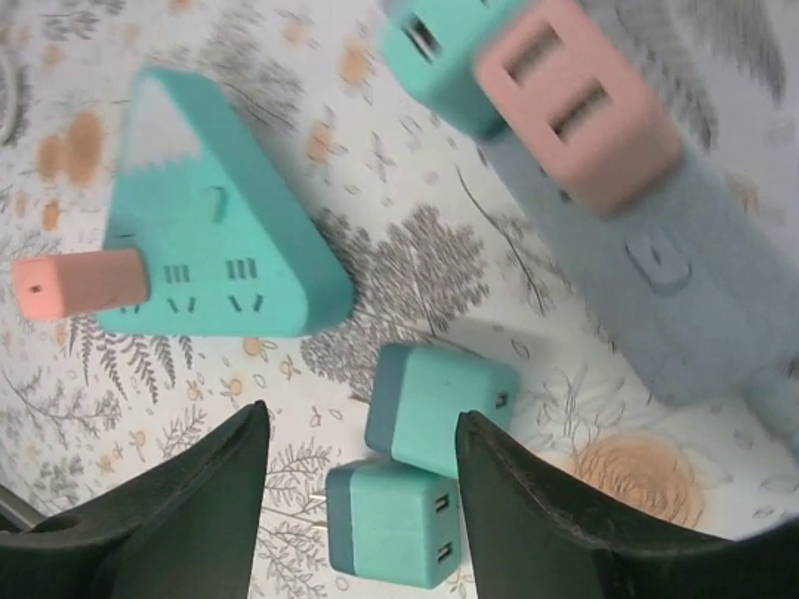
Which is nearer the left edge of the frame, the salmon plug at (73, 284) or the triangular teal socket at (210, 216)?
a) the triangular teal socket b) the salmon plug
b
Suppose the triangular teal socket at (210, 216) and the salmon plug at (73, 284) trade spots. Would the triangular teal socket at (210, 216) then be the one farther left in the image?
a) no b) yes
b
